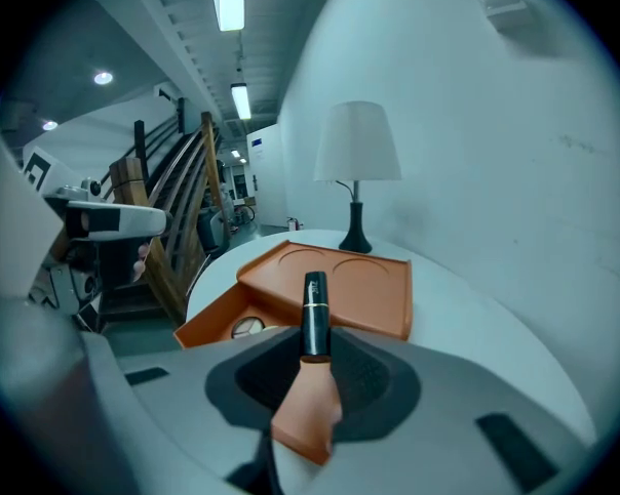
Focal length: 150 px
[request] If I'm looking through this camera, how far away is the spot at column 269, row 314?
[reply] 23.8 centimeters
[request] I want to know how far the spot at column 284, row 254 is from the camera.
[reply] 29.0 centimeters
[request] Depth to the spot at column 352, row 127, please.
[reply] 25.0 centimeters
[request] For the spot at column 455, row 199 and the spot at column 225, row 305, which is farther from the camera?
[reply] the spot at column 455, row 199
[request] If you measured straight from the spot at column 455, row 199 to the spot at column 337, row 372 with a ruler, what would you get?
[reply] 39.6 centimeters
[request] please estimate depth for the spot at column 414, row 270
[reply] 31.6 centimeters
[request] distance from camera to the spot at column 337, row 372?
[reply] 9.0 centimeters
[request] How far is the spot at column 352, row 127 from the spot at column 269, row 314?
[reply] 37.3 centimeters
